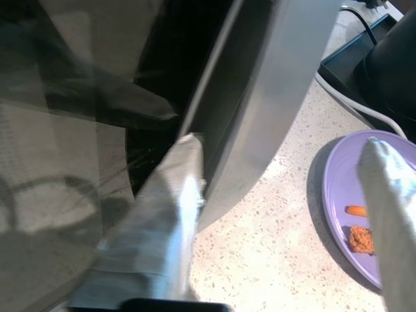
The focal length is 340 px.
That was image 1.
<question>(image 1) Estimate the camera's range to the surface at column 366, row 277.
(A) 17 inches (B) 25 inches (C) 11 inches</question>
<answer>C</answer>
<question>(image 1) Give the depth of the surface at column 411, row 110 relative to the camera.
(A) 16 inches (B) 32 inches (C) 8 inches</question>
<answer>A</answer>
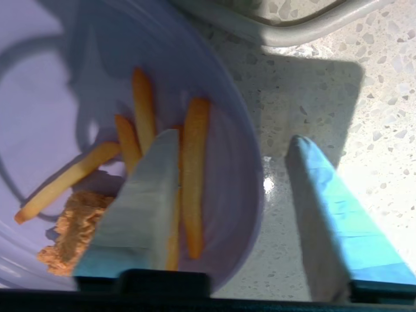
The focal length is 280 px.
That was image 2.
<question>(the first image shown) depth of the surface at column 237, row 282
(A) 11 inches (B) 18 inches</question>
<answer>A</answer>
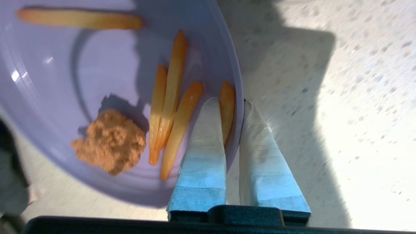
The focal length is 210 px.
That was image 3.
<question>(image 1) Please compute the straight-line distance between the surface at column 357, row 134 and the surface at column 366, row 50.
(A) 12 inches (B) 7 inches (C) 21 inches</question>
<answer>B</answer>
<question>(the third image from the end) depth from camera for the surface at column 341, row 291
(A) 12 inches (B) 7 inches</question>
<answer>A</answer>
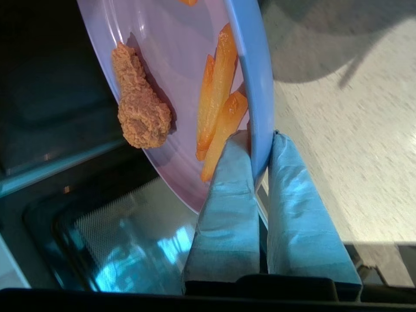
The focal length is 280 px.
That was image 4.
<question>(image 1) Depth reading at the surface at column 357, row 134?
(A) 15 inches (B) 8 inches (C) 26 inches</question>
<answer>A</answer>
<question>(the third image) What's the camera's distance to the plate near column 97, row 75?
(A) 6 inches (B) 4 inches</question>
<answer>A</answer>
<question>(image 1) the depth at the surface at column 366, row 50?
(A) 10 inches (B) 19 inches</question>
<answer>B</answer>
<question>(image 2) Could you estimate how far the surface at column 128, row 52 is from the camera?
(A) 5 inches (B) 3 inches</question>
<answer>A</answer>
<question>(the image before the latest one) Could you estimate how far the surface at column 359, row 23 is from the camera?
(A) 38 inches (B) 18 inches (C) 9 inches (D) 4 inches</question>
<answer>D</answer>
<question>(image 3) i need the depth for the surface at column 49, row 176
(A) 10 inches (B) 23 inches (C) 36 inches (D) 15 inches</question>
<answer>A</answer>
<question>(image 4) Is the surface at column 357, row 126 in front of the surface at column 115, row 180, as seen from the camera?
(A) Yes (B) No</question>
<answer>A</answer>
